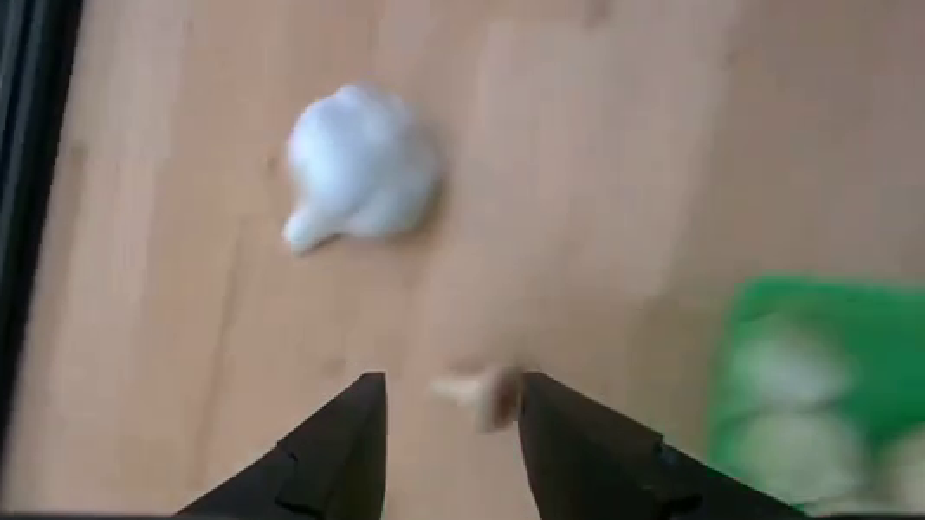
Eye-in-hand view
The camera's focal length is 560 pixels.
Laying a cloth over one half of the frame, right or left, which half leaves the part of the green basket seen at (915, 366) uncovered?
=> left
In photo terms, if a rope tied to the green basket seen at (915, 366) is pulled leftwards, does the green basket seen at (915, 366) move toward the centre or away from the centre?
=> toward the centre
